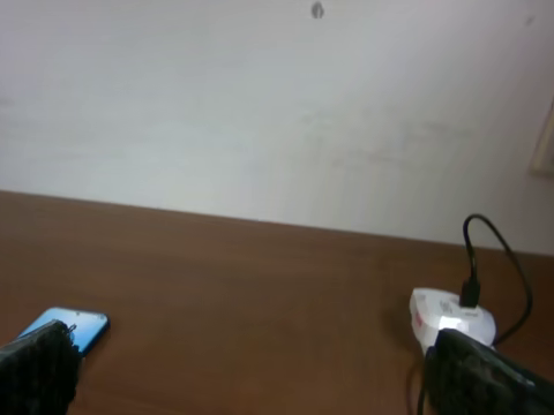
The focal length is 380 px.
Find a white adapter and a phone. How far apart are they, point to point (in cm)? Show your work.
White adapter: at (436, 312), depth ≈ 36.0 cm
Phone: at (88, 323), depth ≈ 38.8 cm
Difference across the image ≈ 34.9 cm
Depth difference = 38.8 − 36.0 = 2.8 cm
Straight-line distance = √(difference across the image² + depth difference²) = √(34.9² + 2.8²) = 35.0 cm
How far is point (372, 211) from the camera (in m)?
0.625
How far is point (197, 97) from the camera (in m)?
0.597
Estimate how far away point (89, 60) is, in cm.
59.9
